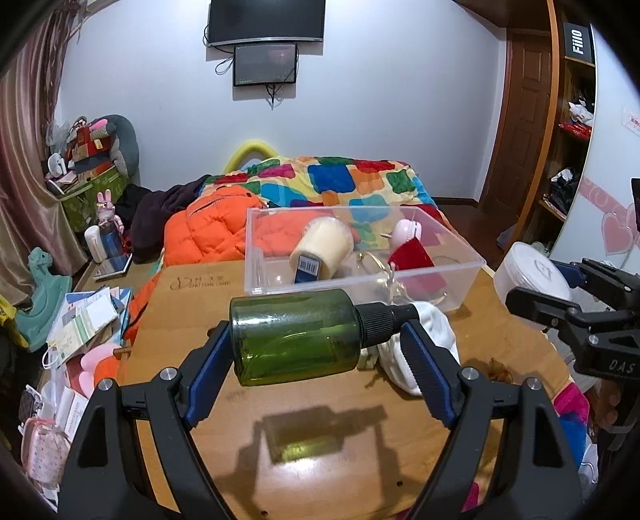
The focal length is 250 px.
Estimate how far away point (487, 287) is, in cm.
31.9
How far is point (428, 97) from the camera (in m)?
1.486
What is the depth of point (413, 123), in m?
1.616
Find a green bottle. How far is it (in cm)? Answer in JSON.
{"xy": [296, 340], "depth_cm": 9.5}
